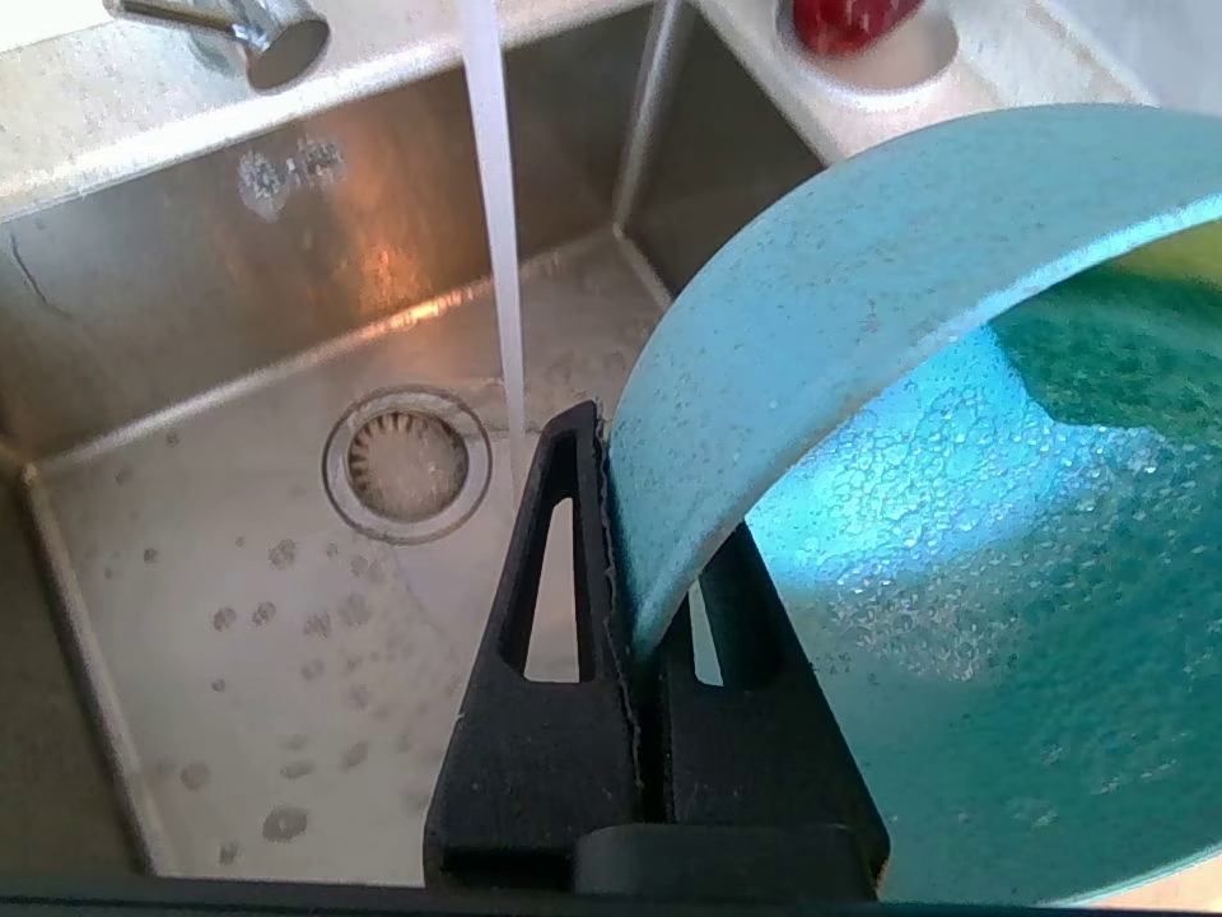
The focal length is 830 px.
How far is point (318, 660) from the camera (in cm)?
52.4
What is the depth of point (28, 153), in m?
0.393
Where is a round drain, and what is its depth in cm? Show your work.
Pixel: (409, 447)
Endpoints: (323, 465), (490, 465)
Apparent size = 490 - 323 = 167 px
Actual size ≈ 11.7 cm
Distance = focal length * actual size / apparent size = 830 * 11.7 / 167 = 58.1 cm
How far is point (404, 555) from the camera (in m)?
0.553
